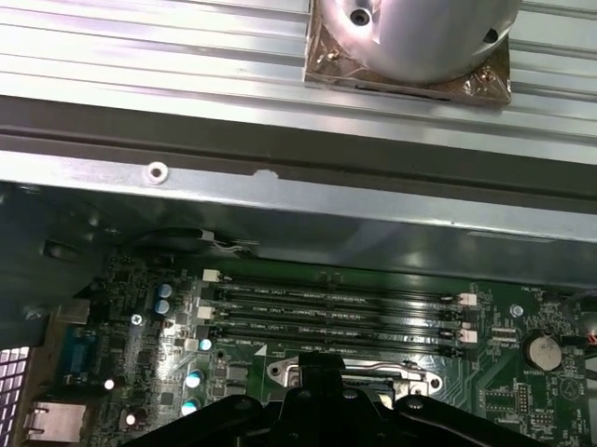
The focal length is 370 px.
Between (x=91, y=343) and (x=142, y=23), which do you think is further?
(x=142, y=23)

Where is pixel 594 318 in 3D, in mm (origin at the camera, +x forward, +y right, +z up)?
(249, 202, -61)

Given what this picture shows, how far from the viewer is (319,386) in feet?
0.40

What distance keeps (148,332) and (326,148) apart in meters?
0.18

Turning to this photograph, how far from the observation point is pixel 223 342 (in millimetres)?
216

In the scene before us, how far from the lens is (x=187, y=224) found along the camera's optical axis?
0.17 metres

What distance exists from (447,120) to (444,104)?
13 millimetres

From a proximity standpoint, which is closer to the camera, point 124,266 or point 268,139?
point 268,139

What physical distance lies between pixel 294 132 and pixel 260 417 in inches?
3.12

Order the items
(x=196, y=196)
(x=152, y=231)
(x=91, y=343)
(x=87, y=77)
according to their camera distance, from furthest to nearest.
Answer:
1. (x=87, y=77)
2. (x=91, y=343)
3. (x=152, y=231)
4. (x=196, y=196)

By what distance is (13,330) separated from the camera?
0.16 meters

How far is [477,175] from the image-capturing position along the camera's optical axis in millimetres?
83

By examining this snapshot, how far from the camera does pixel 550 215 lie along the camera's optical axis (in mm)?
83

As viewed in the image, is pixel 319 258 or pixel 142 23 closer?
pixel 319 258

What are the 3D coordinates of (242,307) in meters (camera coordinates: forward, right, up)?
(0.218, -0.033, -0.047)

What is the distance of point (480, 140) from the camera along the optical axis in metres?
0.28

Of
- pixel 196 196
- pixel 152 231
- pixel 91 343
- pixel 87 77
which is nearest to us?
pixel 196 196

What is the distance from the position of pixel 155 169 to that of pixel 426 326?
0.636ft

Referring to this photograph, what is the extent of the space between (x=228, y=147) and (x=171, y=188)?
0.01 metres

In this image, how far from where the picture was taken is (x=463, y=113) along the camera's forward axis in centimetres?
28.6

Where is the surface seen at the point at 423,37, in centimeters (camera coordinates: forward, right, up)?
(24.0, 8.2, 12.5)

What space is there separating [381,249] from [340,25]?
0.605 ft

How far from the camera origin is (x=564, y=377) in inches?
8.86
